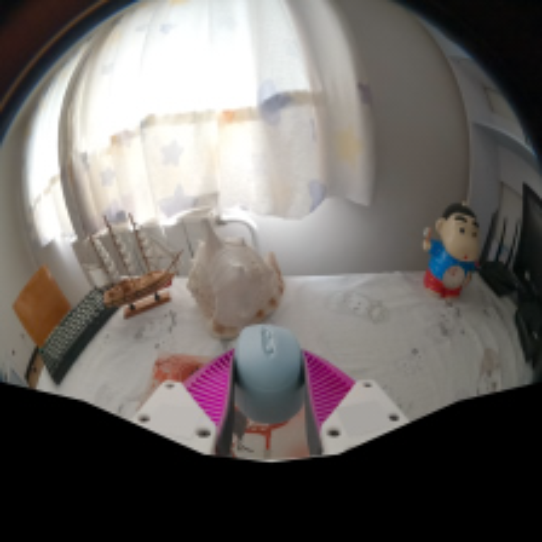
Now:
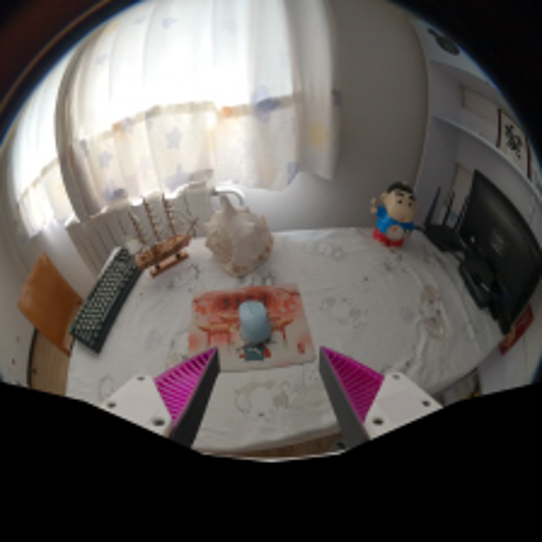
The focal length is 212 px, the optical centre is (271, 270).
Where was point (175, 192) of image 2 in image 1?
[173, 218]
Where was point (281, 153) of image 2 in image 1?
[299, 167]
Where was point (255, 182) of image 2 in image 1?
[268, 208]
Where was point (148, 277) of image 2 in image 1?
[121, 316]
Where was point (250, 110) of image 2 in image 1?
[257, 113]
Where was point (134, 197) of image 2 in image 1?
[130, 220]
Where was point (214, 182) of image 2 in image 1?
[219, 208]
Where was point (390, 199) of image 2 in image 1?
[449, 228]
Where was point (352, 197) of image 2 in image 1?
[395, 231]
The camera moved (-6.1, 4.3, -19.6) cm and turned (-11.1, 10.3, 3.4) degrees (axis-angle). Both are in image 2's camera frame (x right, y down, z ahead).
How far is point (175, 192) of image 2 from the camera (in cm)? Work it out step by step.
Match in image 1: (173, 218)
Lens distortion: too large to triangulate
Estimated depth ≈ 69.5 cm
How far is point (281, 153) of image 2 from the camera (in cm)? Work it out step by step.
Match in image 1: (299, 167)
Lens distortion: too large to triangulate
Estimated depth ≈ 59.3 cm
